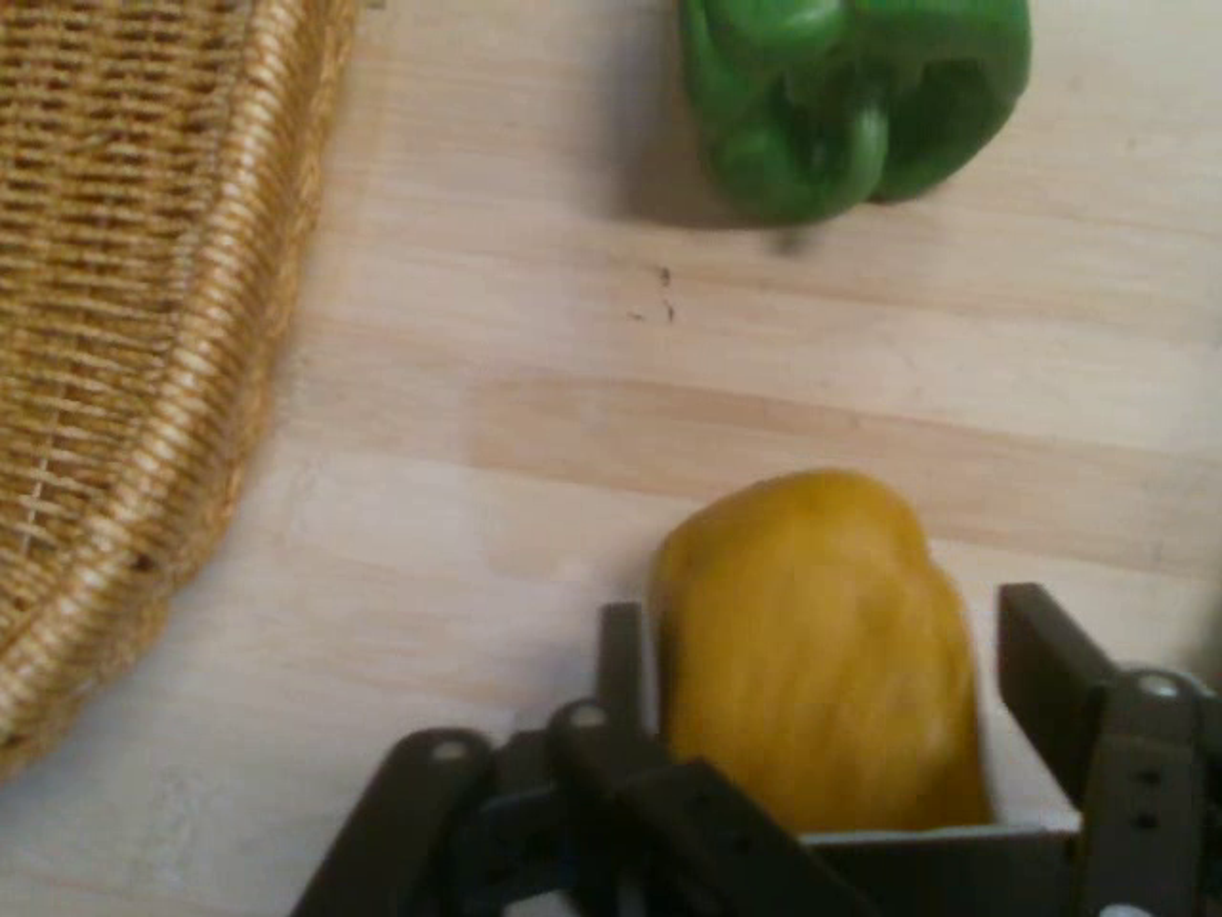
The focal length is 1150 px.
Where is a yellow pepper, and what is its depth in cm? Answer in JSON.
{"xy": [820, 650], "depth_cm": 16.2}
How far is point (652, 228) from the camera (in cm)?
25.4
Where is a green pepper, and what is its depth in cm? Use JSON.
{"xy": [850, 94], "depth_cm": 21.6}
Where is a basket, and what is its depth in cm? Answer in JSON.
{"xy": [113, 323], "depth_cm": 25.9}
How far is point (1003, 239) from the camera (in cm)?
24.6
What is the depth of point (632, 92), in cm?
26.2
